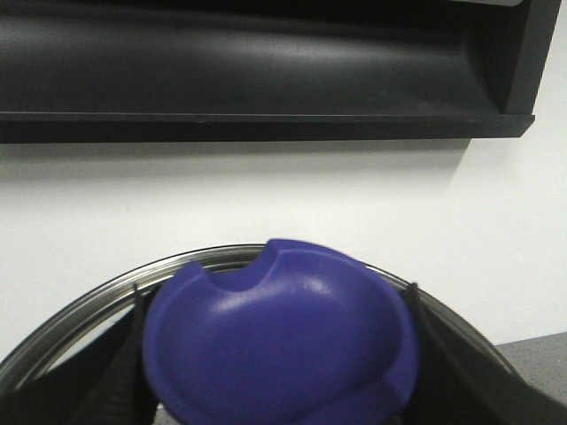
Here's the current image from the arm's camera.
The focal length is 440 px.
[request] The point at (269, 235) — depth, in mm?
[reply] 448 mm
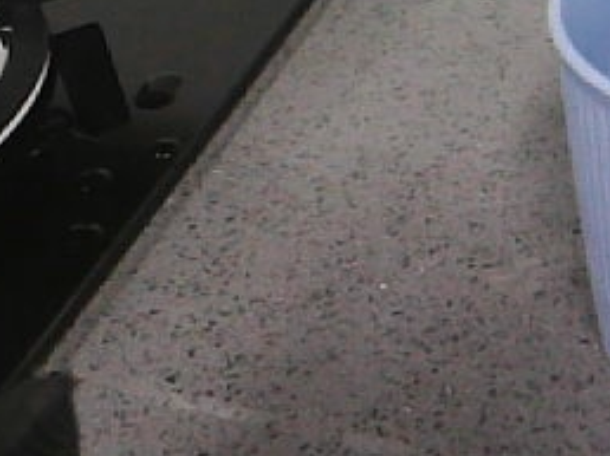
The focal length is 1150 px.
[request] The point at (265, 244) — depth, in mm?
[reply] 356 mm
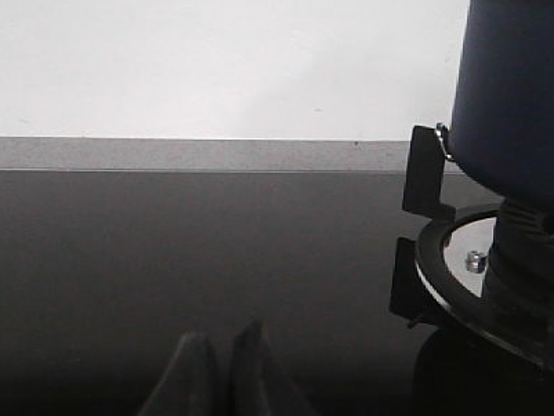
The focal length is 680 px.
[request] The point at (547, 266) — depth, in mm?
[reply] 288 mm
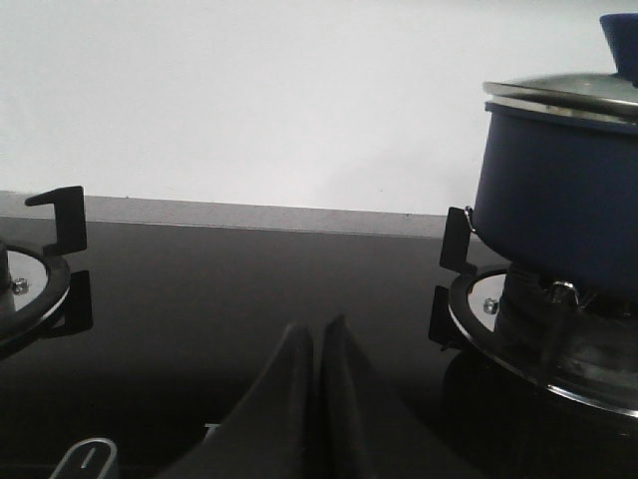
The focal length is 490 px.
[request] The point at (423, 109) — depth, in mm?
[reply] 539 mm
